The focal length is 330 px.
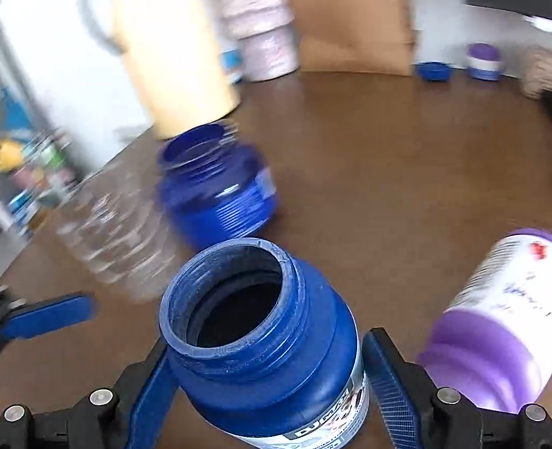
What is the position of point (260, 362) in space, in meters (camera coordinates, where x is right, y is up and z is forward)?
(-0.004, -0.035, 0.079)

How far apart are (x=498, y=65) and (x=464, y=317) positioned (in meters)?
0.456

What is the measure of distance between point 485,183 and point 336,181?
13.4 centimetres

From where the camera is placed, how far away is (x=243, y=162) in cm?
22.6

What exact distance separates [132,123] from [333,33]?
892 millimetres

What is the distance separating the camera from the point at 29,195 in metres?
1.889

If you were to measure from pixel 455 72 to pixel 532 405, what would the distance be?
0.508 metres

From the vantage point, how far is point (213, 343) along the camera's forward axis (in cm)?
10.7

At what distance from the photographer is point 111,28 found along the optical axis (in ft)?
1.147

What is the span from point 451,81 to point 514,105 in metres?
0.106

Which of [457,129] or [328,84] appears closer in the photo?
[457,129]

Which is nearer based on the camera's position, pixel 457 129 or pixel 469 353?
pixel 469 353

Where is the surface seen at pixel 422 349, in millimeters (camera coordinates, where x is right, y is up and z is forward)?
(82, -68, 158)

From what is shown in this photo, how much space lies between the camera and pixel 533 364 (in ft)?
0.271

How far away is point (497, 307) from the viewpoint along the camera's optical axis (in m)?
0.103

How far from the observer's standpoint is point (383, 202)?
250 millimetres

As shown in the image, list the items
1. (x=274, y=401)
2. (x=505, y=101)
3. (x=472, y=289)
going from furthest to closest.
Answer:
(x=505, y=101), (x=472, y=289), (x=274, y=401)

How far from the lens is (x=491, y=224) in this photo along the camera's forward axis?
0.204 meters

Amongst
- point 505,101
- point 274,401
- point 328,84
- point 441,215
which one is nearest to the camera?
point 274,401

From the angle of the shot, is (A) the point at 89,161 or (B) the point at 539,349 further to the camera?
(A) the point at 89,161

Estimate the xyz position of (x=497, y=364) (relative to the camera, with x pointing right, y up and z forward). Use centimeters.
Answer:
(8.1, -4.9, 9.0)

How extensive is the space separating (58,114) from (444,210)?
72.80 inches

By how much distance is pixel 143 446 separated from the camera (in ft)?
0.209
